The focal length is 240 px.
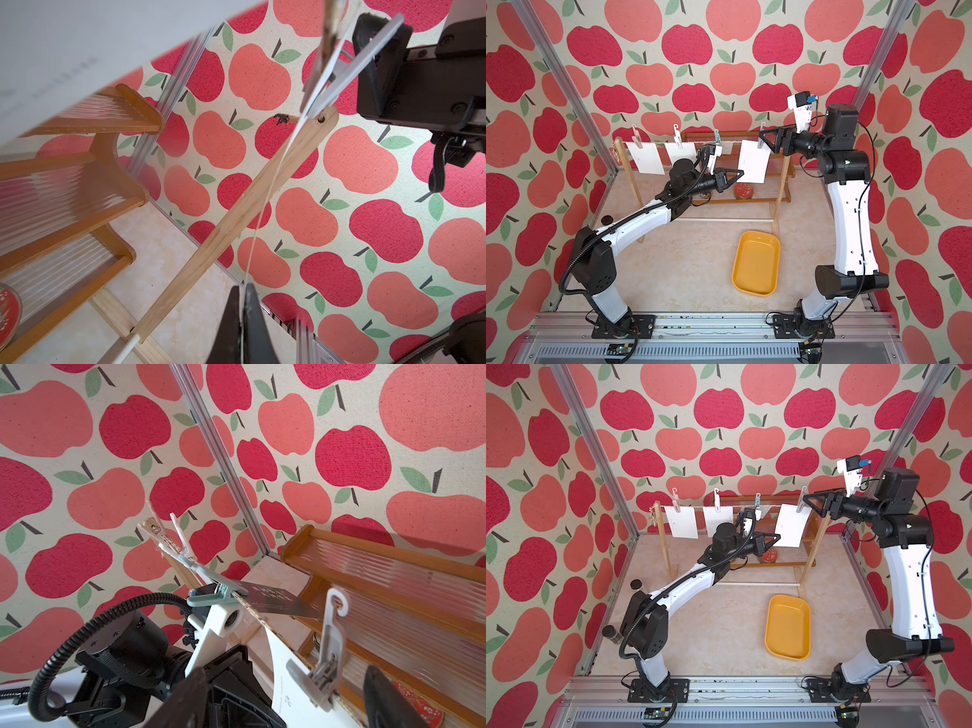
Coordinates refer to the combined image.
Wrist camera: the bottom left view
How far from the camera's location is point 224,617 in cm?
22.8

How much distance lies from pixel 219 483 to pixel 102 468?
1.161 feet

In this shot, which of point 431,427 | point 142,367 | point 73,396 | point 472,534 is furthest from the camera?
point 142,367

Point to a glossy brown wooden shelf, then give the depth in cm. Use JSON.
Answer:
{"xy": [418, 561], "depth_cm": 34.3}

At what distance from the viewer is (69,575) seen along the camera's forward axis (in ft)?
2.441

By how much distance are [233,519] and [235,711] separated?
2.590ft

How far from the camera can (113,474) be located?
735mm

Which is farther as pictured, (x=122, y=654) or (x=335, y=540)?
(x=335, y=540)

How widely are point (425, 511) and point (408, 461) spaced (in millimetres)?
102

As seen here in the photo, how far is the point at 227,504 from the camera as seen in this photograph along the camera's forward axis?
37.44 inches

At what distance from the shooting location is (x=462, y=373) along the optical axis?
0.919 feet

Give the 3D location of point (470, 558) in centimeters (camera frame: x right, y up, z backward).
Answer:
(44.1, -2.3, -39.4)

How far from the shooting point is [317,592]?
0.567 meters

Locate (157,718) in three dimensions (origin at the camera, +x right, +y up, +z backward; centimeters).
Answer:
(-2.4, -4.8, -7.6)

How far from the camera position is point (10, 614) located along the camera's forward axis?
2.313ft

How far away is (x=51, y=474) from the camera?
670mm

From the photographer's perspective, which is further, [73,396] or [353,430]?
[73,396]

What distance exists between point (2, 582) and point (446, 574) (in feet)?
3.106

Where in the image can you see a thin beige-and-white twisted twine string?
(253, 612)
